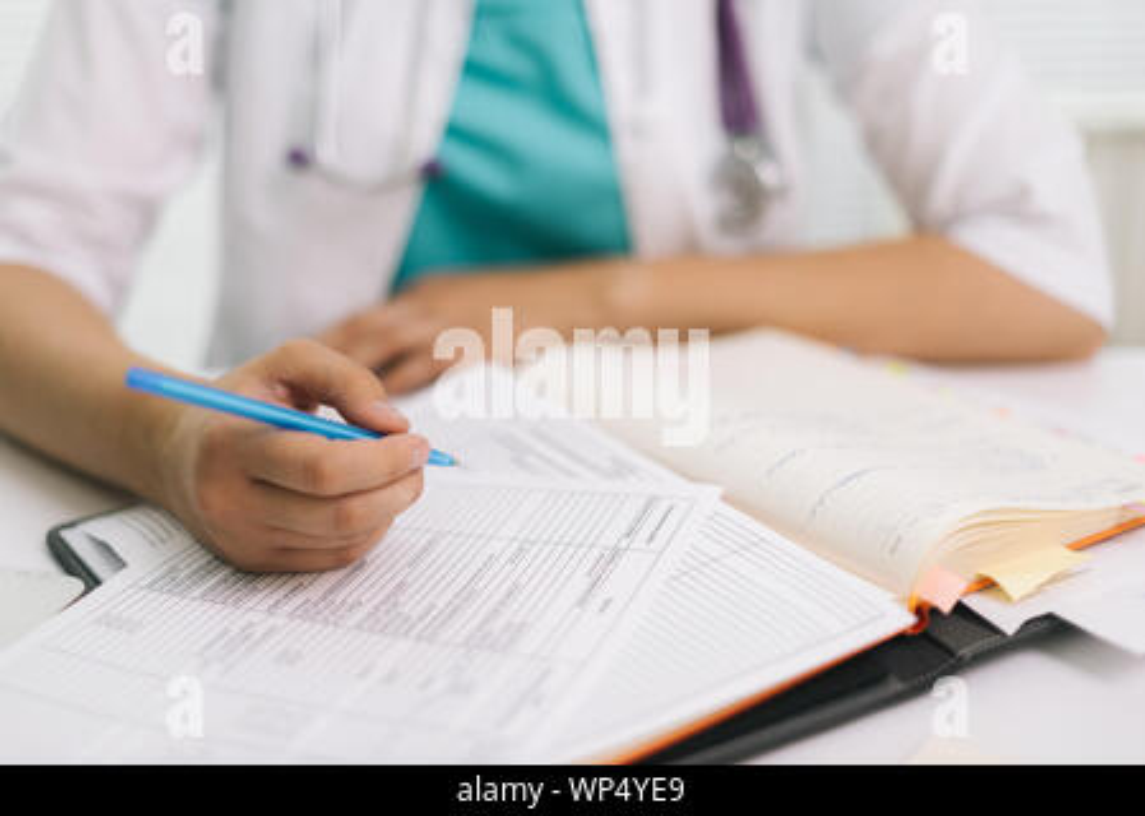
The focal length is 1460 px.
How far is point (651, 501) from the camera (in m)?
0.639
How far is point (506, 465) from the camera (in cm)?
69.3
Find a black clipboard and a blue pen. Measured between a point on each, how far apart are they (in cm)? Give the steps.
Black clipboard: at (799, 702), depth ≈ 52.6 cm
Blue pen: at (253, 409), depth ≈ 58.0 cm
Gap across the image ≈ 23.3 cm
Depth gap = 58.0 − 52.6 = 5.4 cm
Total distance = √(gap across the image² + depth gap²) = √(23.3² + 5.4²) = 23.9 cm
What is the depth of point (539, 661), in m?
0.532
